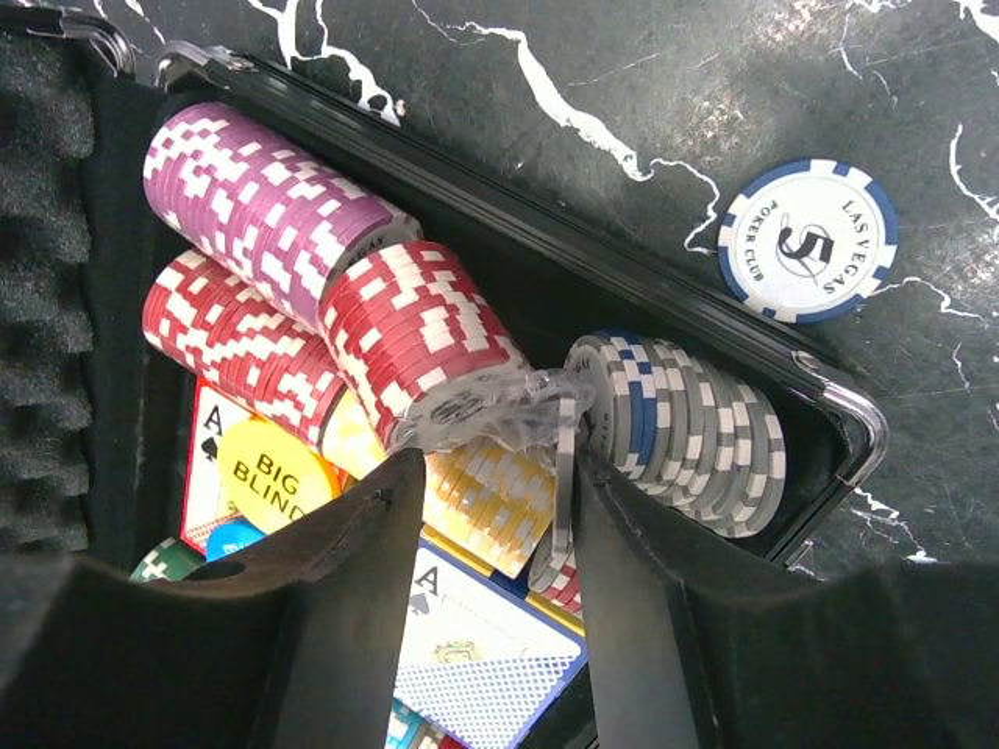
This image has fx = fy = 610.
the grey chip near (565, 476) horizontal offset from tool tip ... right 0.6 in
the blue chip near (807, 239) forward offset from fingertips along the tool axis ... 1.6 in
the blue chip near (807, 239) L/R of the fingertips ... right
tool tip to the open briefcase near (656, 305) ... 2.1 in
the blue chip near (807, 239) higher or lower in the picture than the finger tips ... higher
